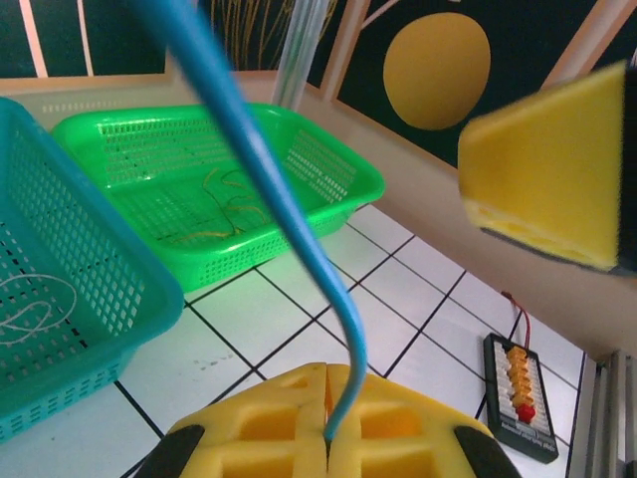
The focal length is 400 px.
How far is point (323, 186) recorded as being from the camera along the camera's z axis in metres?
0.633

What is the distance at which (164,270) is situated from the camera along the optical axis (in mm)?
302

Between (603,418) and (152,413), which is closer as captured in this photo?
(152,413)

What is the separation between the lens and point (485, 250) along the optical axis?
26.62 inches

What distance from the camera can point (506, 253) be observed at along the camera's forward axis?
2.165 ft

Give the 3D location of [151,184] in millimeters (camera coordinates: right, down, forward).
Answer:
(-225, -77, 535)

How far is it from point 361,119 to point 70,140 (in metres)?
0.487

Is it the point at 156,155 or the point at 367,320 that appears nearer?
the point at 367,320

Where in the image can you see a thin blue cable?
(304,239)

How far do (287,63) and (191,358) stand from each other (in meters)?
0.594

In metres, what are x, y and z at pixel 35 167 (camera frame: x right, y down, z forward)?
(-0.279, -0.073, 0.386)

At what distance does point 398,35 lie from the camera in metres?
0.648

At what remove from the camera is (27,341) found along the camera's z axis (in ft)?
1.080

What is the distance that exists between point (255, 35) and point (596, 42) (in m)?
0.502

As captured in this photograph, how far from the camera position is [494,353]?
48.4 cm

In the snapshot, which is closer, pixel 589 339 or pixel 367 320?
pixel 367 320

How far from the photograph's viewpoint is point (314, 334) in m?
0.439

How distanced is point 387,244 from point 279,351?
285 mm
